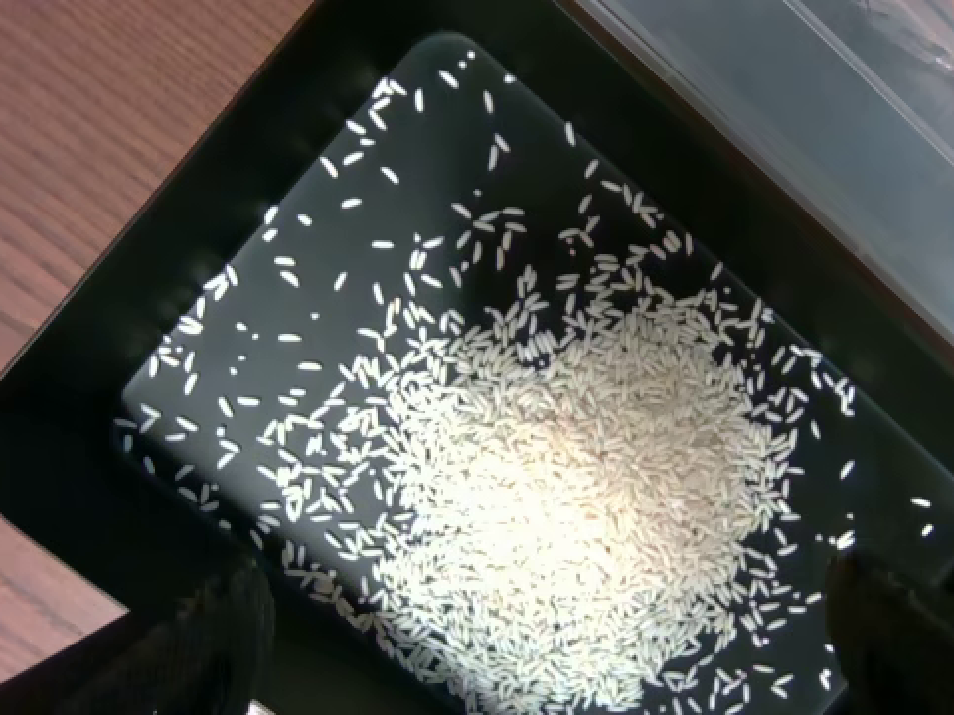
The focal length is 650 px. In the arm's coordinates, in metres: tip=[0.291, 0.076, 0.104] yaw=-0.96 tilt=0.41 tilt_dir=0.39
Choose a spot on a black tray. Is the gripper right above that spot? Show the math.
Black tray: at (68, 493)
Going straight down, the gripper lands at: (507, 446)
Gap right in the picture ≈ -0.130 m
Gap up in the picture ≈ -0.013 m
Picture right, in the arm's axes = (cos(yaw), sin(yaw)) = (cos(-0.96), sin(-0.96)) = (0.574, -0.819)
Picture up, in the arm's axes = (-sin(yaw), cos(yaw)) = (0.819, 0.574)
Move = gap right × picture right + gap up × picture up = -0.130 × (0.574, -0.819) + (-0.013) × (0.819, 0.574) = (-0.085, 0.099) m
Target = tip + move = (0.291, 0.076) + (-0.085, 0.099) = (0.206, 0.175) m
Distance to move = √((-0.085)² + 0.099²) = 0.130 m
Lined up (within 0.02 m)? 0.130 ≥ 0.02, so no
